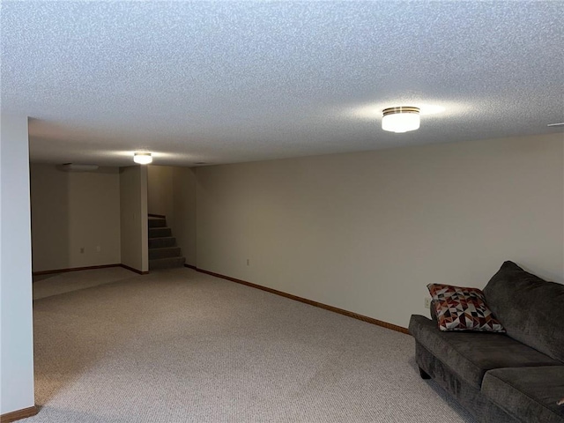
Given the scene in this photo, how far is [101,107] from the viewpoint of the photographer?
2.73 m

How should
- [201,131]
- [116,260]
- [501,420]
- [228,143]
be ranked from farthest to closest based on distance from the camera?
[116,260], [228,143], [201,131], [501,420]

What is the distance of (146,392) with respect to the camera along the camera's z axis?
137 inches

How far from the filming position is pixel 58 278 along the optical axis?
800cm

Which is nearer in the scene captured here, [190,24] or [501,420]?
[190,24]

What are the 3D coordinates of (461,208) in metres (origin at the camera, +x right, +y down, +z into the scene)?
(1.81, -0.03, 4.48)

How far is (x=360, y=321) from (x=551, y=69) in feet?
13.3

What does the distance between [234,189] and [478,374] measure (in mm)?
5525

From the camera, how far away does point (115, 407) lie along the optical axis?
10.6ft

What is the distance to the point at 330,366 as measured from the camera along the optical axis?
4.04 m

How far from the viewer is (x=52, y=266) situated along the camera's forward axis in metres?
8.59

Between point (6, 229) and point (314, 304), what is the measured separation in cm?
410

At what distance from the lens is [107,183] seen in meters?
9.29

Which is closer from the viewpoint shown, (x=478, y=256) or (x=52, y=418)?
(x=52, y=418)

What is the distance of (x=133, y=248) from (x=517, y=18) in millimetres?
8457

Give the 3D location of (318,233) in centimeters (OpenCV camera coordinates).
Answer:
(50, 31, 610)

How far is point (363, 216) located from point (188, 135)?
8.12 ft

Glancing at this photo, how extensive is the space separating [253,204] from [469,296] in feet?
13.9

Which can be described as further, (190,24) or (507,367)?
(507,367)

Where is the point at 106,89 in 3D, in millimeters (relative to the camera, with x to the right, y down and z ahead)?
(-908, -631, 2285)

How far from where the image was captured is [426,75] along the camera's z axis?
2008 mm

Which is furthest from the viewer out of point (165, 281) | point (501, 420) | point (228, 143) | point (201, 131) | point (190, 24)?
point (165, 281)

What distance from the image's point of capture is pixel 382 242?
5.23 m
